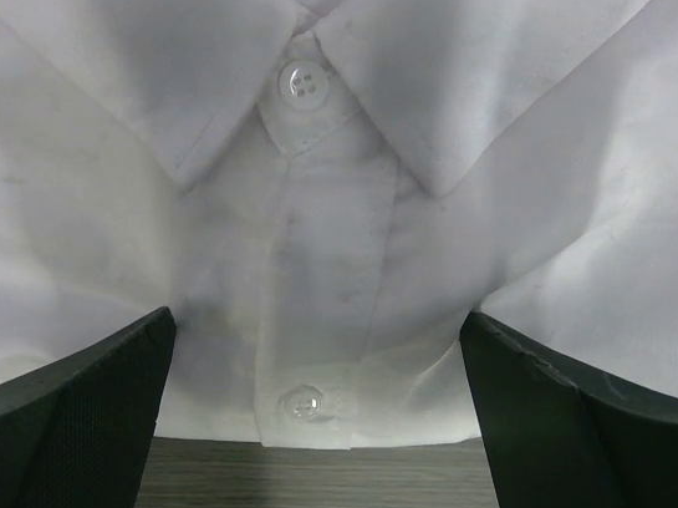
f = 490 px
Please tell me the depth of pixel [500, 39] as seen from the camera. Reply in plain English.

About 122 mm from the camera.

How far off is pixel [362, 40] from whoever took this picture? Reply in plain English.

Maybe 121 mm.

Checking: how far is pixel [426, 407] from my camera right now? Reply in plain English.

Around 162 mm.

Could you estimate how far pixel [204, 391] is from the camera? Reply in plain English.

Looks like 160 mm.

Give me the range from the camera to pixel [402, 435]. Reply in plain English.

166 mm from the camera.

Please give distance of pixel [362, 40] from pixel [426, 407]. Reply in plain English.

Around 114 mm.

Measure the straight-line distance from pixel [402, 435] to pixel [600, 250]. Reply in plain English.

That's roughly 87 mm.

